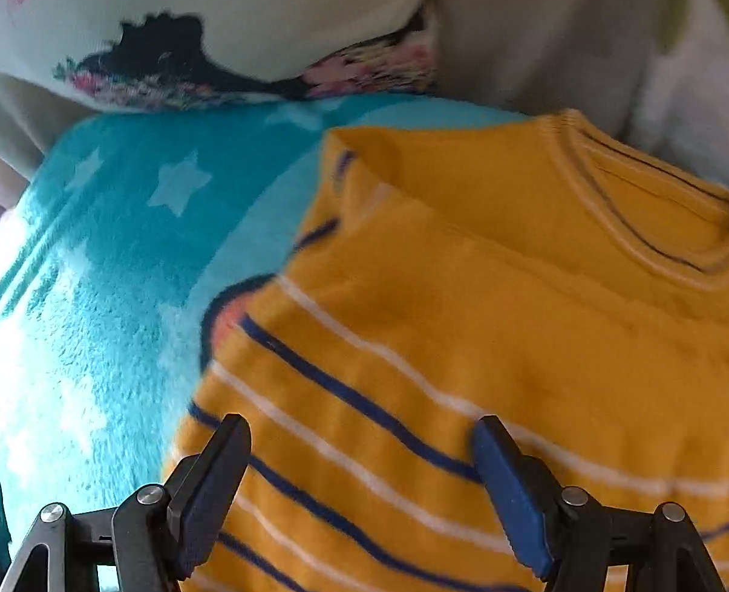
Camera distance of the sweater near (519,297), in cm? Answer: The depth is 13.4cm.
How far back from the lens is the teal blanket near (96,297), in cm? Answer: The camera is 21.2cm from the teal blanket near (96,297).
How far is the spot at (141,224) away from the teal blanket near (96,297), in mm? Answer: It's about 61mm.
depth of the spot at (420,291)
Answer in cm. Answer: Somewhere near 14.0cm.
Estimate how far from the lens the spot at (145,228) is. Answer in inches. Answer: The spot at (145,228) sits about 8.8in away.
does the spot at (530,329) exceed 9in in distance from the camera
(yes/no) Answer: no
